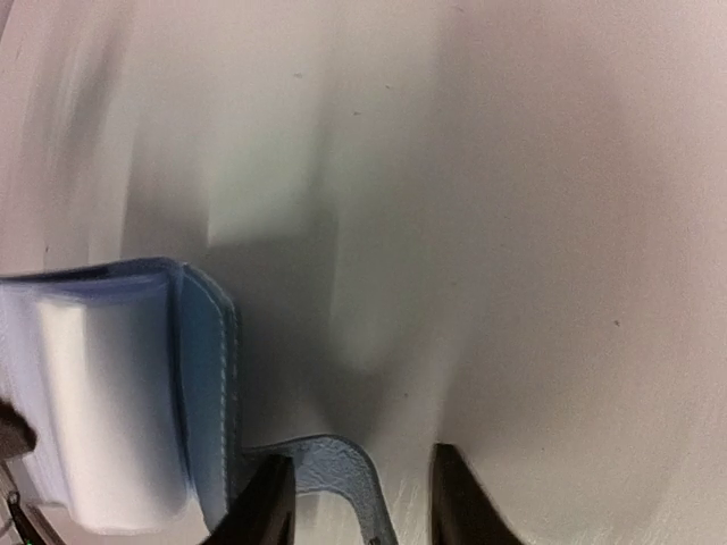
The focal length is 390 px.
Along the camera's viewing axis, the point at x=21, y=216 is 222 mm out.
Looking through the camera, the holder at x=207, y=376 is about 105 mm away.
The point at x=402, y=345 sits 100 mm from the camera.
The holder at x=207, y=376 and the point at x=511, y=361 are 83 mm apart.
